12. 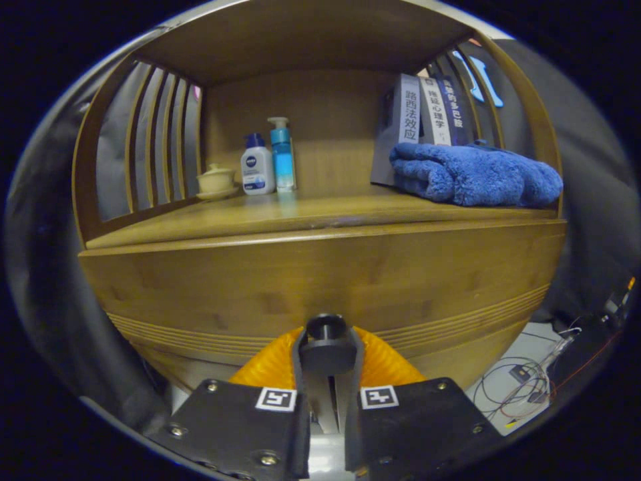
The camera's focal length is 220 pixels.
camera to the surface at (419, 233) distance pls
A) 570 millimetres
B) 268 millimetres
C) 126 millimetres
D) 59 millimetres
C
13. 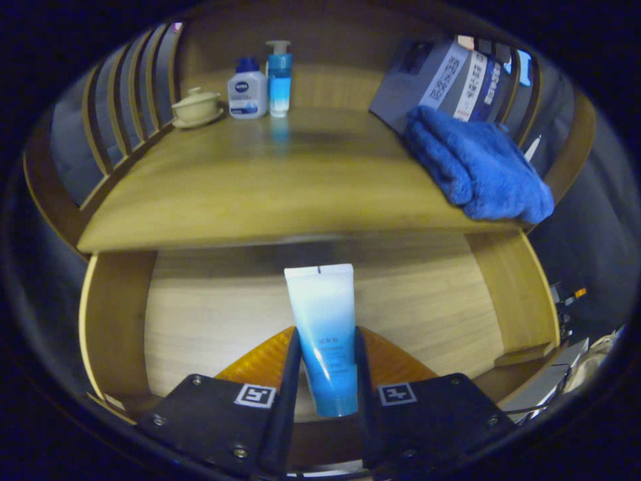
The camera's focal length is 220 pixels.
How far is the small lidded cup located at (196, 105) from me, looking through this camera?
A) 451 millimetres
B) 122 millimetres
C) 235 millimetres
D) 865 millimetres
C
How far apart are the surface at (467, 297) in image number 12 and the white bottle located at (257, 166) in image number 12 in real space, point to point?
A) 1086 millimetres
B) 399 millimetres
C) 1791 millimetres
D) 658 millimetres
B
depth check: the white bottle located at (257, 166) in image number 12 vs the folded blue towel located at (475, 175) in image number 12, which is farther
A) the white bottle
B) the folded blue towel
A
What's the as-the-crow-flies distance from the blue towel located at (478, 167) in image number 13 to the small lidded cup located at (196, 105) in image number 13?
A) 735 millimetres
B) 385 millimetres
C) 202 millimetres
B
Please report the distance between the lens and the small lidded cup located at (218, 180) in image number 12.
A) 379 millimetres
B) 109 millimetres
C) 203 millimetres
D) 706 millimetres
A
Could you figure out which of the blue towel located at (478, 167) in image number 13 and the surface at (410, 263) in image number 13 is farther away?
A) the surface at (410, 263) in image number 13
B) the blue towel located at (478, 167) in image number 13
A
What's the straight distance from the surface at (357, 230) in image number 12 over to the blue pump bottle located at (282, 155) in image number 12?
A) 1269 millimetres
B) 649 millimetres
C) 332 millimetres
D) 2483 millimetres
C
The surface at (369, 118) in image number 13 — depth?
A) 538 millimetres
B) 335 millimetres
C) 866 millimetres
B
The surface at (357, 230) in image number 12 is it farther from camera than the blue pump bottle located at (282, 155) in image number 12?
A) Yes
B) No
B
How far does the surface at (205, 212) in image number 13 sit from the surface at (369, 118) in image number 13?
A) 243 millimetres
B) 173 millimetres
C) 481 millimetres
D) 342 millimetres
D
